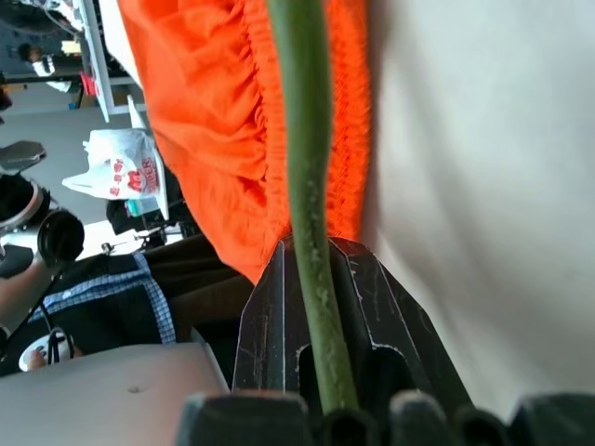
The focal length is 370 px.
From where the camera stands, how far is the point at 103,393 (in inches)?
10.58

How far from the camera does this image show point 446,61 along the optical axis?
0.09 meters

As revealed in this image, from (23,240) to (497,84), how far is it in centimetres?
44.1

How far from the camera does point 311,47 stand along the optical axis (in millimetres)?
62

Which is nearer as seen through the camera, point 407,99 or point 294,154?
point 294,154

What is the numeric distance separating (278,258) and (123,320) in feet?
2.43

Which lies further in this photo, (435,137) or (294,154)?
(435,137)

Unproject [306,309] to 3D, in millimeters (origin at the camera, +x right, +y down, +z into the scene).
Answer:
(2, 16, 64)

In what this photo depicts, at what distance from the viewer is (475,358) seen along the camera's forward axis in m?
0.11

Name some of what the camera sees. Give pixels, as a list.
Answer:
- wire hanger [307,177]
- shorts [213,111]

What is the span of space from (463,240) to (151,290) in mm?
754

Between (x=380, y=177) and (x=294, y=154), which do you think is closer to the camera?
(x=294, y=154)

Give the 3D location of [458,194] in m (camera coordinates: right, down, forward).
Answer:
(0.047, -0.007, 0.103)

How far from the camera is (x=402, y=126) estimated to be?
0.11 meters

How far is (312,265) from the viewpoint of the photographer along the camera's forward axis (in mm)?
67

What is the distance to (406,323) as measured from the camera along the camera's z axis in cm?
6.3

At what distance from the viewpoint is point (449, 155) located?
0.335 feet

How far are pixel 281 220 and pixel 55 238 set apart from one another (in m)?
0.37
